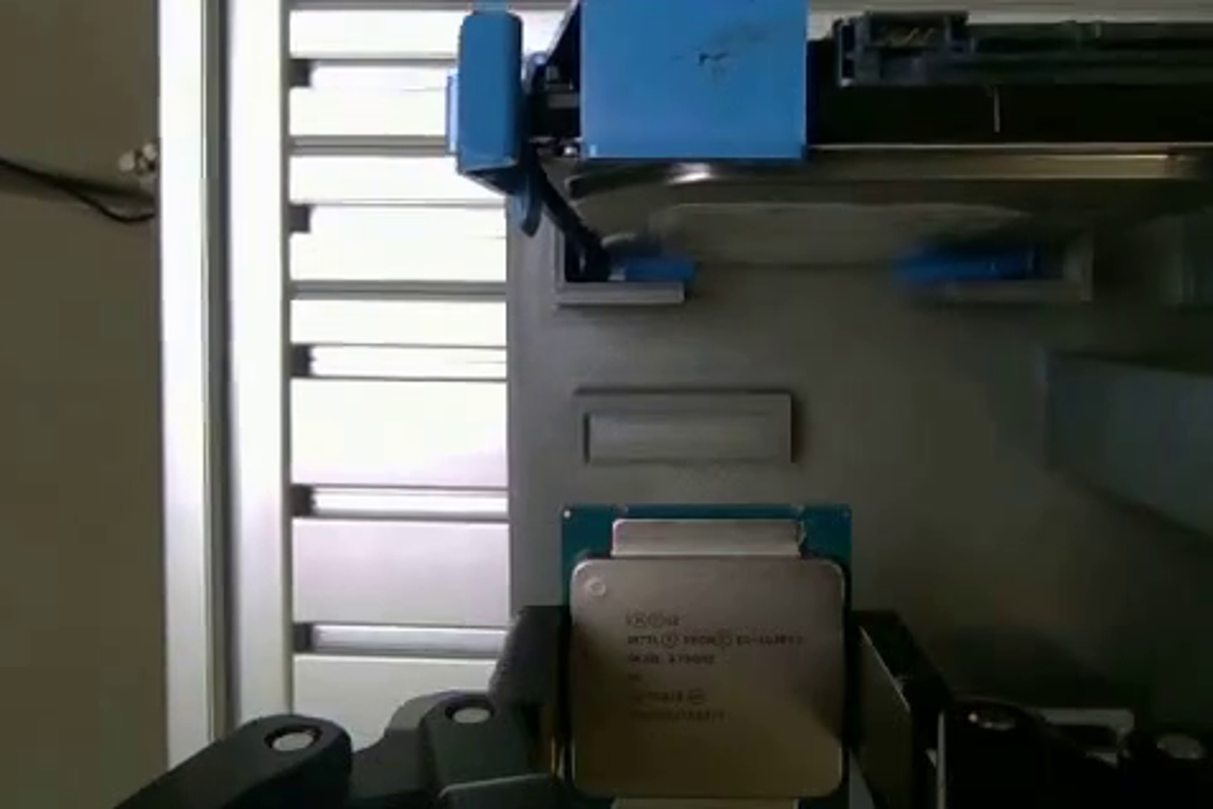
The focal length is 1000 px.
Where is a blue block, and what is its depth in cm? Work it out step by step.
Pixel: (687, 72)
Edge pixels: (581, 73), (804, 73)
Span in the image = 804 - 581 = 223 px
Physical span: about 2.5 cm
Distance = focal length * physical span / span in the image = 1000 * 2.5 / 223 = 11.2 cm
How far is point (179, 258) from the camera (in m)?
0.273
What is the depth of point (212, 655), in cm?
28.0
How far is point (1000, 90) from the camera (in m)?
0.116
